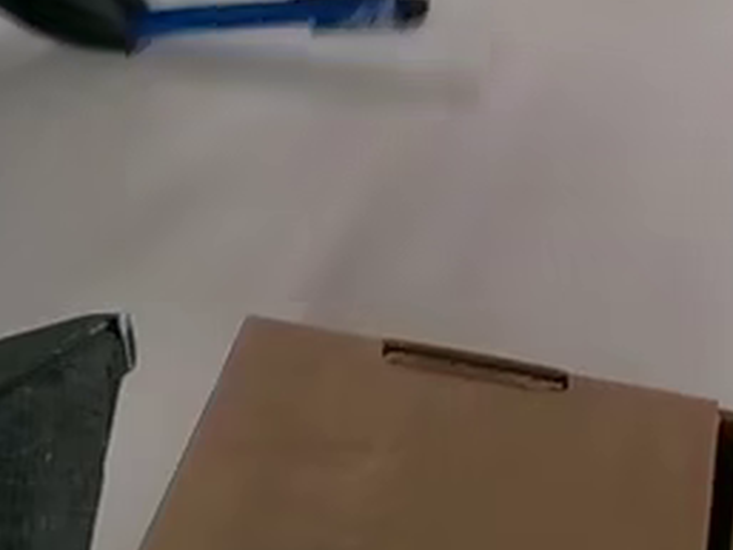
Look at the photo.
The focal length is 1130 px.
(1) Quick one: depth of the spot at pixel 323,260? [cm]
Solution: Maybe 30.4cm.
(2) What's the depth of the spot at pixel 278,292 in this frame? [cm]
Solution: The depth is 29.8cm.
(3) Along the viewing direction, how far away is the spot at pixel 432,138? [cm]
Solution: Depth: 33.1cm.
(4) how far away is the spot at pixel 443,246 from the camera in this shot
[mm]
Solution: Looks like 304mm.
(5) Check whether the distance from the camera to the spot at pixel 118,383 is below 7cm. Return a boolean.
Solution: False
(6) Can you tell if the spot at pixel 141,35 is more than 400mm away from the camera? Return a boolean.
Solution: False
